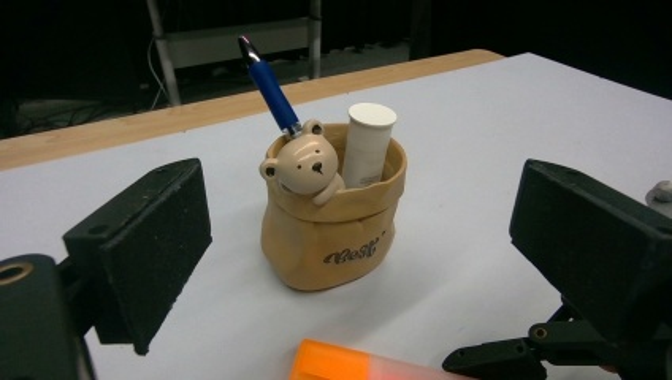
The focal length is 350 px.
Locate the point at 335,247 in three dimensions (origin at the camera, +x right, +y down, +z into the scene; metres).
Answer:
(0.000, 0.031, 0.186)

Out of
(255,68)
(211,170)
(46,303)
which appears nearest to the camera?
(46,303)

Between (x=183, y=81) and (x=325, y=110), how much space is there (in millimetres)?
1842

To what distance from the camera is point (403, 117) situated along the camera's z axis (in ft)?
1.307

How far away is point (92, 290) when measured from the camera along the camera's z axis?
0.060m

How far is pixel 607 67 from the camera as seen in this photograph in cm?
85.6

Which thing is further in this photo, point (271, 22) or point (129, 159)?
point (271, 22)

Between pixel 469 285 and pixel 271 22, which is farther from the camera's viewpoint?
pixel 271 22

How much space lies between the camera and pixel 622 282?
0.206ft

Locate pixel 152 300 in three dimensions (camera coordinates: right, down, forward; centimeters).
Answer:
(-3.8, 2.3, 7.0)

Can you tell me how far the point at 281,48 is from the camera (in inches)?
70.25

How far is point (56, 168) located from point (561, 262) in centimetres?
36.8

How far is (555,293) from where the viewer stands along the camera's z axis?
22.0cm

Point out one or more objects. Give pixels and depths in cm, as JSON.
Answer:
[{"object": "white tube", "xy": [368, 146], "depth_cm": 18.8}, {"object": "tan bear pouch", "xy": [333, 246], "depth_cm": 18.5}, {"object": "blue pen", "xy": [265, 83], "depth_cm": 18.6}]

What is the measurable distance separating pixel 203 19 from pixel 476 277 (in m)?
1.982

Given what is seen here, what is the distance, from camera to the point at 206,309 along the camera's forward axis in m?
0.200

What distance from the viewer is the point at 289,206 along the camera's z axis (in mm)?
173

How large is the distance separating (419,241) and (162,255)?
204 millimetres
